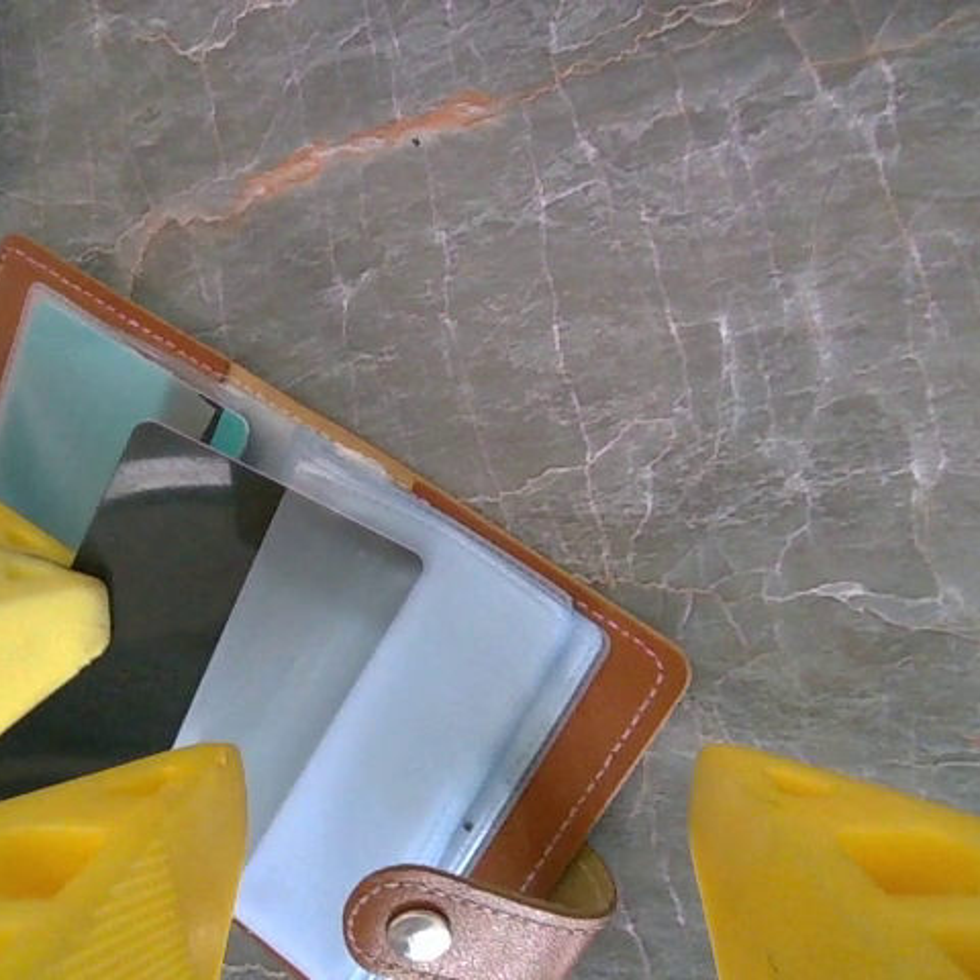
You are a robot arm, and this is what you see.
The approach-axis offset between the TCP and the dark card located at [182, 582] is 5.1 cm.
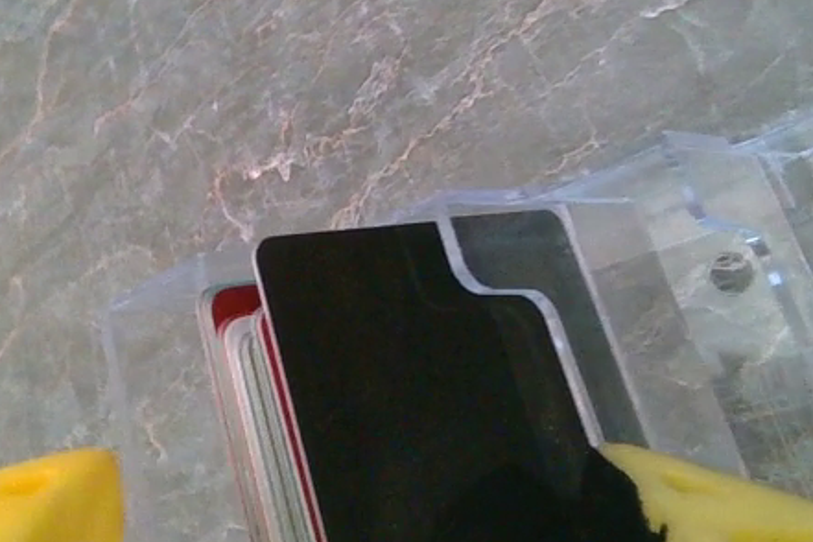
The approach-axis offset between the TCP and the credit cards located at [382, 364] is 1.4 cm.
